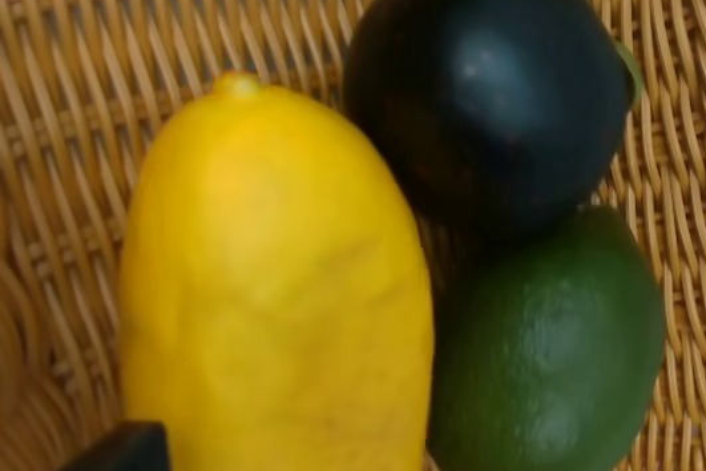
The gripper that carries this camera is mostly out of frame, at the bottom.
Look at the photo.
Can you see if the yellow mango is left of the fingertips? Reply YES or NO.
YES
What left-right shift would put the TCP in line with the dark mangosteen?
0.9 centimetres right
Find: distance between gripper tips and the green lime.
around 6.1 centimetres
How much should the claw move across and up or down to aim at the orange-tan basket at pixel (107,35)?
6.5 centimetres left, 5.0 centimetres up
